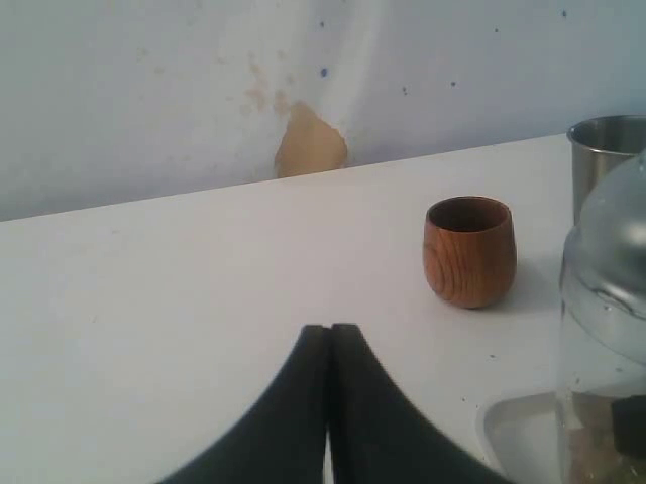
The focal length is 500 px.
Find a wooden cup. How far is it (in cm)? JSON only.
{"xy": [469, 253], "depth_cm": 37.8}
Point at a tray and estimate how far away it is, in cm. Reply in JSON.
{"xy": [511, 424], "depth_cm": 31.1}
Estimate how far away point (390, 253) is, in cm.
51.0
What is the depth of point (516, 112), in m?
0.75
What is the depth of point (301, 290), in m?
0.47
